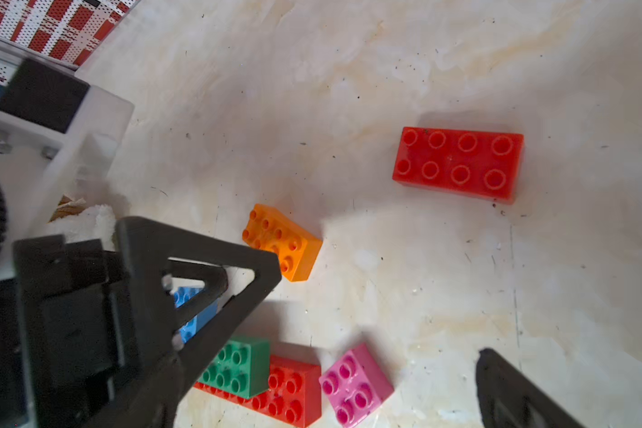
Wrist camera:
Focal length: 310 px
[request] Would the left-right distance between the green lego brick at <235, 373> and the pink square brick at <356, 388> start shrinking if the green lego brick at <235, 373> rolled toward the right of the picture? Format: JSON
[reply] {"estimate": "yes"}
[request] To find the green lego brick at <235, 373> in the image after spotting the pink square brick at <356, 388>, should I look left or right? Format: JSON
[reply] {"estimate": "left"}
